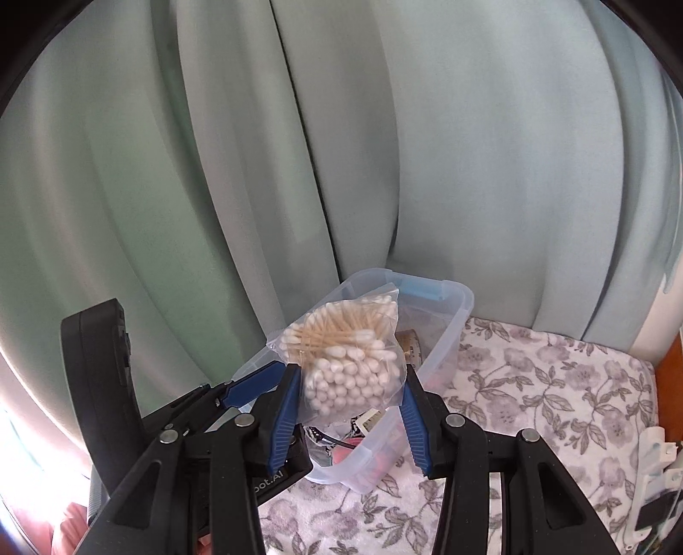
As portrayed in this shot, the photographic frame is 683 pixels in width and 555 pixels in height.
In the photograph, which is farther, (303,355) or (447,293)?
(447,293)

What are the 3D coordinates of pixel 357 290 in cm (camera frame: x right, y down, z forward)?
(1.8, -1.7, 43.9)

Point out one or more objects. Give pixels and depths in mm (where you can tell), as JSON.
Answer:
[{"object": "grey floral cloth", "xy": [555, 384], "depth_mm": 313}, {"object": "clear plastic container", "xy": [459, 307]}]

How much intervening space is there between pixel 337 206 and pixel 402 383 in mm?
363

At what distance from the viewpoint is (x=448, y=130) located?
0.849 feet

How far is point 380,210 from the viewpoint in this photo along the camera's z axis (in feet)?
1.369

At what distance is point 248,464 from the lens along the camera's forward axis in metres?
0.062

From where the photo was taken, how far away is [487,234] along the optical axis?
0.339 metres

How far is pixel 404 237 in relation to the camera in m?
0.436

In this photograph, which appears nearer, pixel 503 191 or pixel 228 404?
pixel 228 404

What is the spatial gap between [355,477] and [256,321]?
33.3cm

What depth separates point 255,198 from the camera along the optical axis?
35.1 centimetres

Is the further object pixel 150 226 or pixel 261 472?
pixel 150 226

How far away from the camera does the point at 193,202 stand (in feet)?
1.052

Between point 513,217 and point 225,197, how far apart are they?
39.4cm

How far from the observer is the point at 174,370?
301 mm

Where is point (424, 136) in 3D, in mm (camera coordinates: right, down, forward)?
(100, -212, 279)

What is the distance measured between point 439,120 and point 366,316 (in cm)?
27.8
